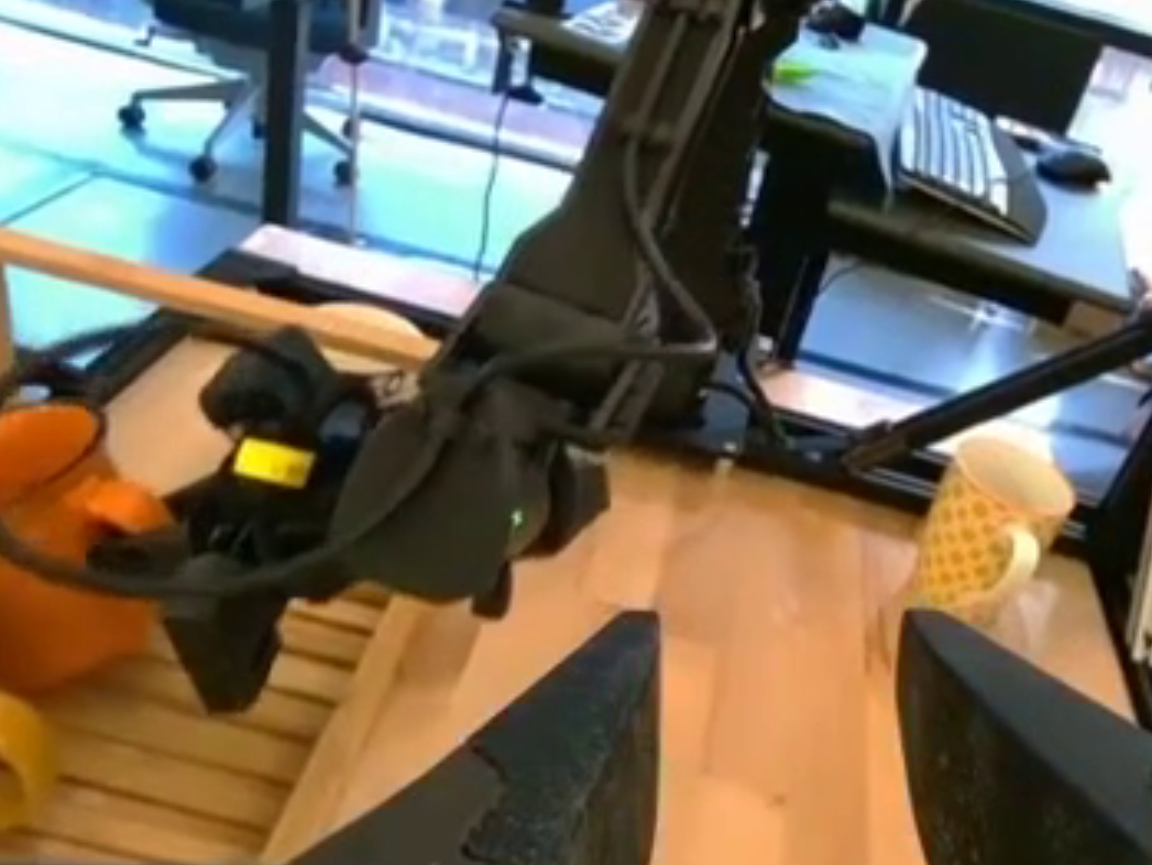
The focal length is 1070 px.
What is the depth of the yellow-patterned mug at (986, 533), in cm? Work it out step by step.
Physical span: about 7.8 cm
Edges: (932, 506), (1039, 560)
Span in the image = sqrt((1039 - 932)^2 + (560 - 506)^2) = 120 px
Depth = focal length * physical span / span in the image = 1070 * 7.8 / 120 = 69.5 cm
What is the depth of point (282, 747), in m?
0.527
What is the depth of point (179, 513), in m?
0.466
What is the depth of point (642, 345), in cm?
42.7
